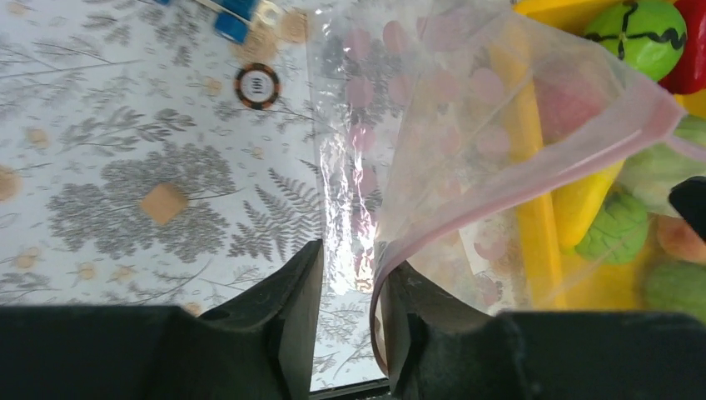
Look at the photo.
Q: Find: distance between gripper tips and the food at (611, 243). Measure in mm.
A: roughly 305 mm
